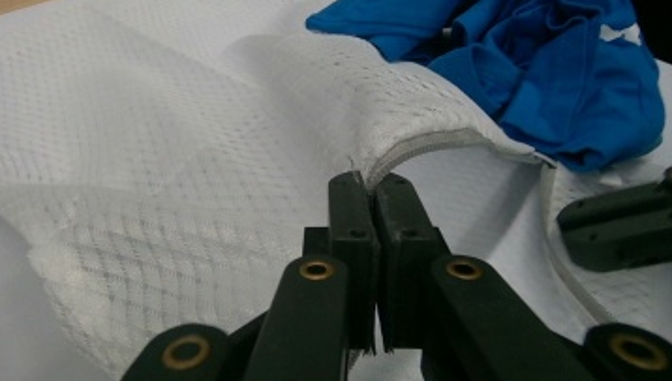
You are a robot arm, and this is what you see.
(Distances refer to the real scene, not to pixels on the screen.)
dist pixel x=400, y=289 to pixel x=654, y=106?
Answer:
About 212 mm.
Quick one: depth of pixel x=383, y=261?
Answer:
About 82 mm.
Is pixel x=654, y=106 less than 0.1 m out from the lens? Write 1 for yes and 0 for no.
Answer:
0
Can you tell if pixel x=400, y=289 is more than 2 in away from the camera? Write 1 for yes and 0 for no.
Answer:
1
